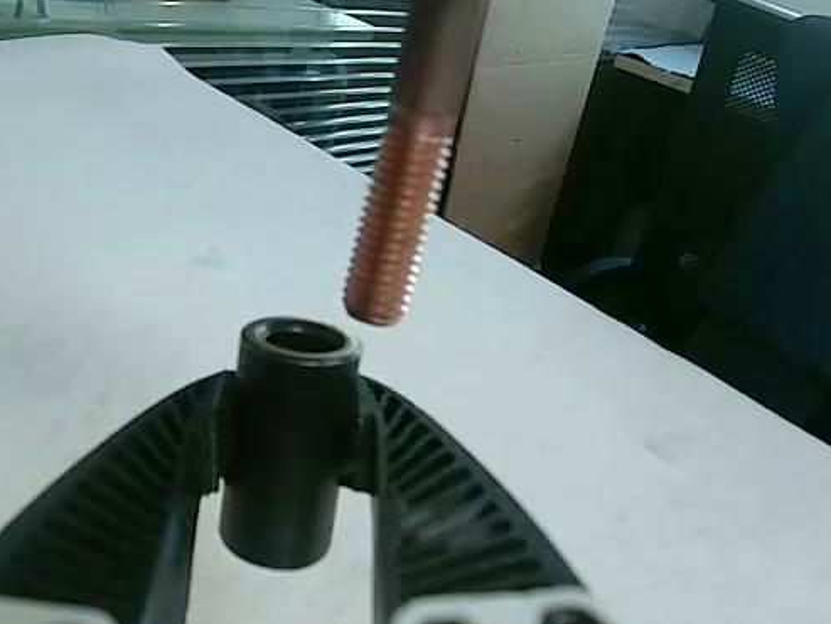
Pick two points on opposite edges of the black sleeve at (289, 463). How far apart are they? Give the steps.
True span ≈ 4.2 cm
Opposite edges: (289, 317), (289, 569)
Apparent span = 569 - 317 = 252 px
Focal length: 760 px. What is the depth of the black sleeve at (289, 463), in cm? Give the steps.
Distance = focal length × true span / apparent span = 760 × 4.2 / 252 = 12.7 cm
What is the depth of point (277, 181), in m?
0.533
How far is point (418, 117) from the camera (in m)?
0.100
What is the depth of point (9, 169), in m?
0.456
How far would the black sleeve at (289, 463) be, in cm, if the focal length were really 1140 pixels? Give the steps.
Distance = focal length × true span / apparent span = 1140 × 4.2 / 252 = 19.0 cm
